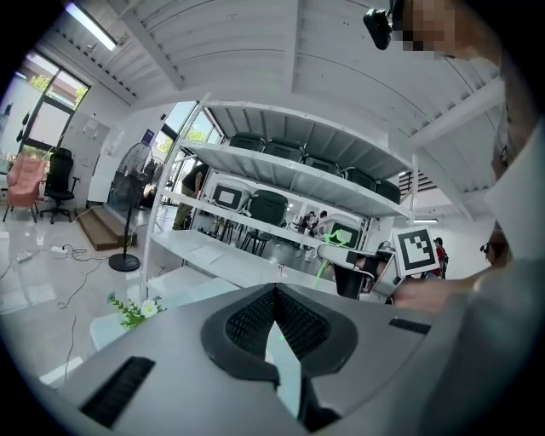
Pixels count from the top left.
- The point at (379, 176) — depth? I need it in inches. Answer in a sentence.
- Along the camera's viewing axis, the point at (379, 176) is 44.1 inches out.
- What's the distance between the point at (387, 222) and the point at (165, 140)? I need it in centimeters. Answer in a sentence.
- The vector from the point at (387, 222) to the point at (165, 140) has a length of 598.0 centimeters.
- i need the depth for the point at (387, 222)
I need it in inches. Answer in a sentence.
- The z-distance from the camera to the point at (387, 222) is 44.4 inches.
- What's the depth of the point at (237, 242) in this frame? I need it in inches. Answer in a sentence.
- In this image, the depth of the point at (237, 242) is roughly 118.9 inches.
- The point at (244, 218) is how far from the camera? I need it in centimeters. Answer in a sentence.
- From the viewpoint of this photo, the point at (244, 218) is 77.2 centimeters away.
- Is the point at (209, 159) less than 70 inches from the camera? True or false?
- True.
